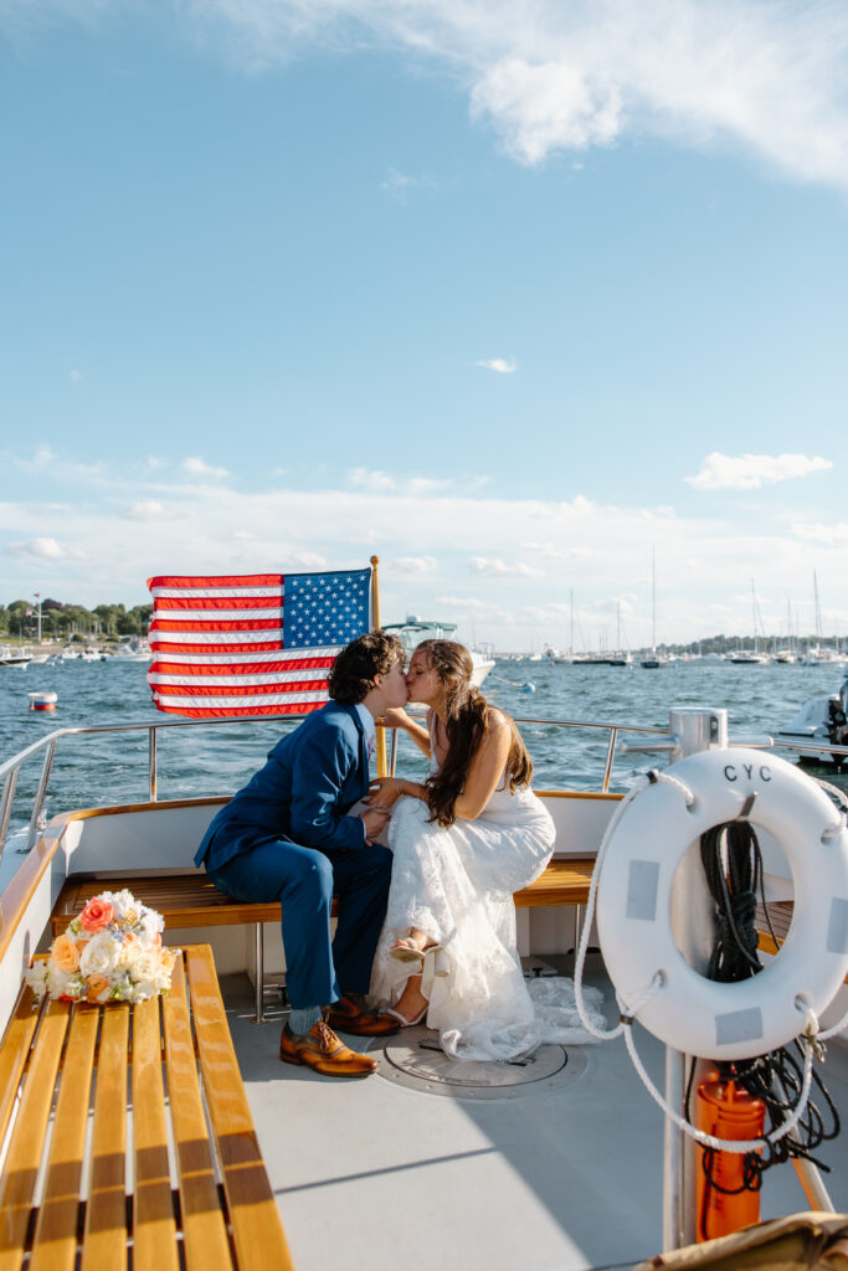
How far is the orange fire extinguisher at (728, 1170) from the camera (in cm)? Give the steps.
Opposite edges: (717, 1070), (719, 1237)
True size ≈ 29.8 cm
Size in pixels = √((719 - 717)² + (1237 - 1070)²) = 167 px
Focal length ≈ 940 px
Depth = focal length · true size / size in pixels = 940 · 29.8 / 167 = 167.7 cm
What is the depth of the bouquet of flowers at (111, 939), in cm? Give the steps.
Opposite edges: (27, 970), (173, 970)
True size ≈ 38.5 cm
Size in pixels = 173 - 27 = 146 px
Depth = focal length · true size / size in pixels = 940 · 38.5 / 146 = 247.9 cm
